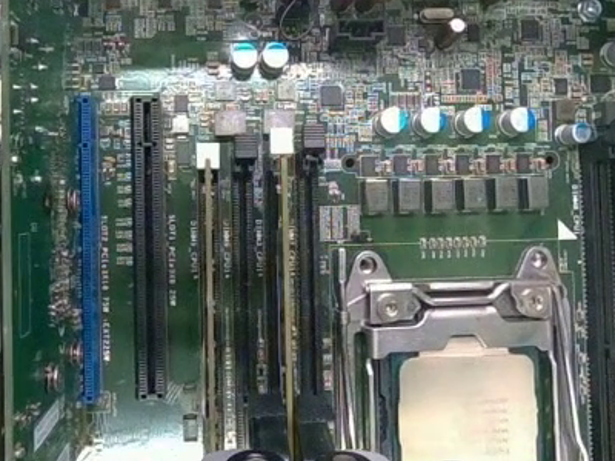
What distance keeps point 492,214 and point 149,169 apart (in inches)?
4.30

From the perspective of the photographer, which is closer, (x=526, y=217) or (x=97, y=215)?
(x=97, y=215)

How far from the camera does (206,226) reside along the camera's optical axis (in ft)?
0.591

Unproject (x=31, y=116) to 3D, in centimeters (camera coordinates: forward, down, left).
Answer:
(12.4, -2.4, 5.9)

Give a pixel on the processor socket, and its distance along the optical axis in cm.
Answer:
(466, 414), 19.5 cm

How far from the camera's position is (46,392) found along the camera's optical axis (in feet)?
0.442

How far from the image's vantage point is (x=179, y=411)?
7.37 inches

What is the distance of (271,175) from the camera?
183mm

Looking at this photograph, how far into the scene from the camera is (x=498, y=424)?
0.646 feet

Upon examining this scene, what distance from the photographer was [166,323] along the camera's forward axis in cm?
18.5

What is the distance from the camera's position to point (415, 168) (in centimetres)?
19.6

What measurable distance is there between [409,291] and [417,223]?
2.1cm

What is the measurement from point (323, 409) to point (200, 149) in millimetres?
75

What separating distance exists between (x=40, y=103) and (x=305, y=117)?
0.085 m

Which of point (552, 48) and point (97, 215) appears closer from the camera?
point (97, 215)

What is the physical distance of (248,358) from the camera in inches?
7.42

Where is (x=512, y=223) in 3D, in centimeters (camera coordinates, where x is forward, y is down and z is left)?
(20.2, -0.3, -6.5)
